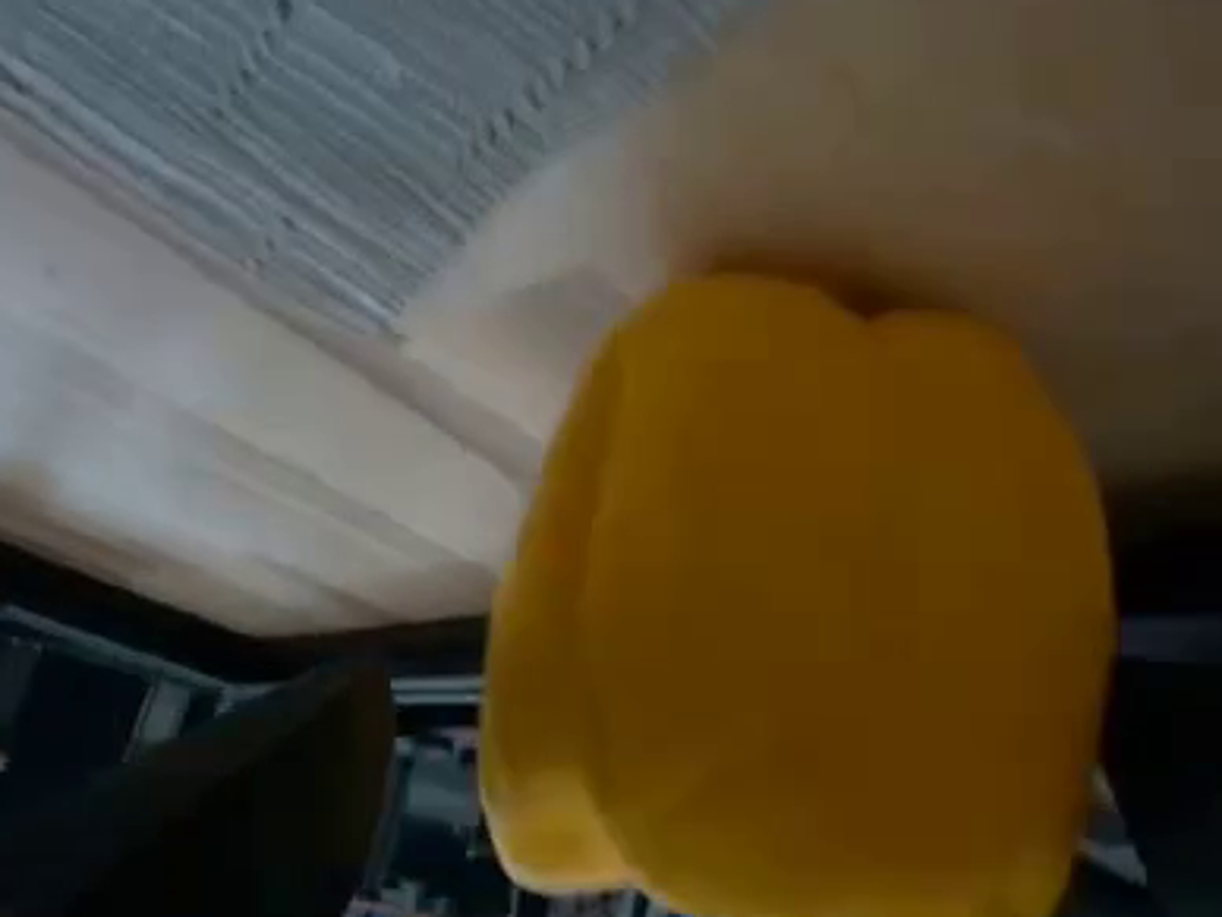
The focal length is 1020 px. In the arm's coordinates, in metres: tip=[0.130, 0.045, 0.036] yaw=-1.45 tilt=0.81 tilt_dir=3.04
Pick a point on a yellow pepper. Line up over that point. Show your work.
Yellow pepper: at (795, 622)
Going straight down, the gripper lands at: (768, 711)
Offset right in the picture ~ 0.001 m
Offset up in the picture ~ 0.009 m
Picture right, in the arm's axes = (cos(yaw), sin(yaw)) = (cos(-1.45), sin(-1.45)) = (0.121, -0.993)
Picture up, in the arm's axes = (-sin(yaw), cos(yaw)) = (0.993, 0.121)
Move = offset right * picture right + offset up * picture up = 0.001 * (0.121, -0.993) + 0.009 * (0.993, 0.121) = (0.009, 0.000) m
New position = tip + move = (0.130, 0.045) + (0.009, 0.000) = (0.139, 0.045) m
Length of the move = sqrt(0.009**2 + 0.000**2) = 0.009 m
Lined up before the move (within 0.02 m)? 0.009 < 0.02, so yes
